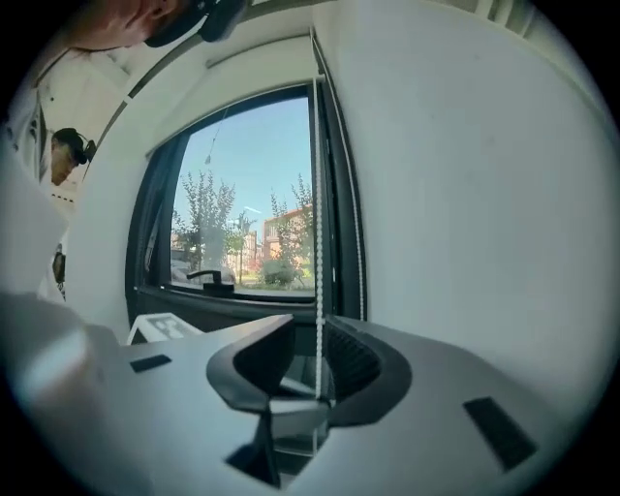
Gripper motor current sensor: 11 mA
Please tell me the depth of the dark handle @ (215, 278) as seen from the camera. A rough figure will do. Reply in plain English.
Measured from the camera, the dark handle @ (215, 278) is 40 centimeters away.
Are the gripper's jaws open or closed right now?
At least partly open
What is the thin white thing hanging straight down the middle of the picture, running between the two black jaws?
A beaded chain or cord
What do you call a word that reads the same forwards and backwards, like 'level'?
A palindrome
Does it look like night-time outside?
No, it's daylight
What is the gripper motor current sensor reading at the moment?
The gripper motor current sensor reads 11 mA.
